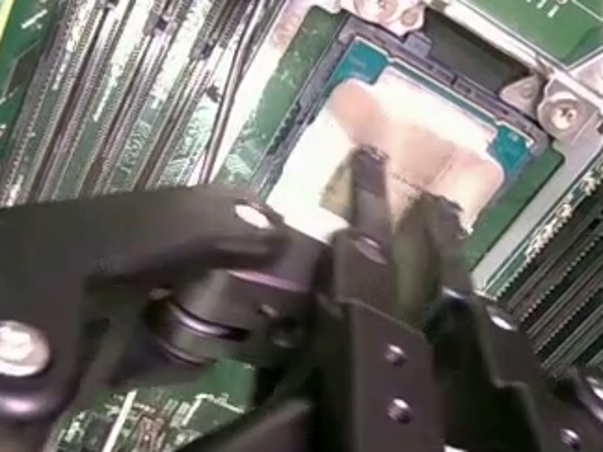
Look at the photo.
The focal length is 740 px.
[request] Out of the spot at (4, 229) and the spot at (93, 88), which one is the farther away?
[reply] I think the spot at (93, 88).
[request] How far is the spot at (330, 434) from the spot at (536, 198)?
[reply] Just about 10.8cm.
[request] Could you estimate how far the spot at (79, 8) is from the camera?
[reply] About 15.2cm from the camera.
[request] How far away from the viewer does the spot at (443, 84) sit?
[reply] I'd say 15.5cm.
[request] Work out how much farther the spot at (536, 198) lies from the camera than the spot at (330, 434) does.
[reply] 9.1cm more distance.
[request] If you stretched a string from the spot at (4, 229) straight to the spot at (93, 88), how long would it be?
[reply] Just about 8.3cm.
